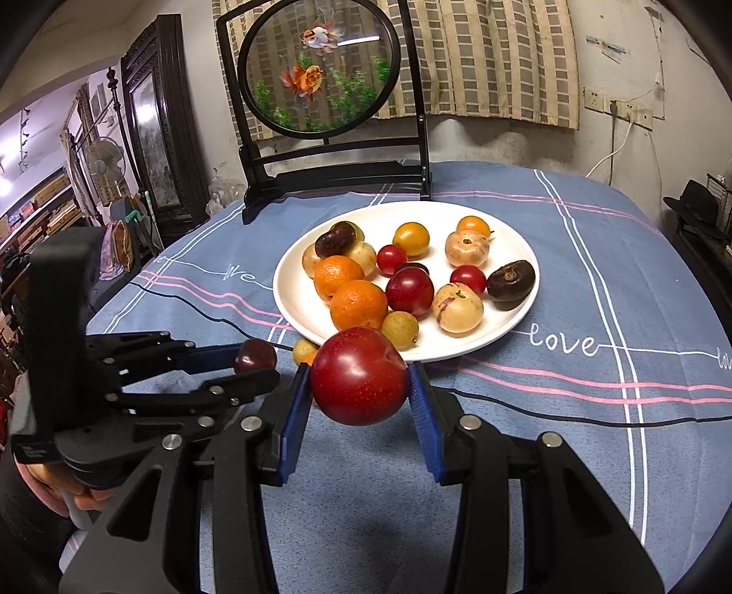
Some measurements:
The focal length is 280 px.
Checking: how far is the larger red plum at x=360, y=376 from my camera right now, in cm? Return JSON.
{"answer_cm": 10.2}

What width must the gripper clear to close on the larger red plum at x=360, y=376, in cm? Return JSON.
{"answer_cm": 3.9}

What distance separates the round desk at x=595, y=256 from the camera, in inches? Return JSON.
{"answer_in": 9.6}

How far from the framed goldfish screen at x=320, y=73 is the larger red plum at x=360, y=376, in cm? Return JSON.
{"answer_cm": 48.5}

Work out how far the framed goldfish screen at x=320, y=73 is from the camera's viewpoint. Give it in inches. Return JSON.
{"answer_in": 14.1}

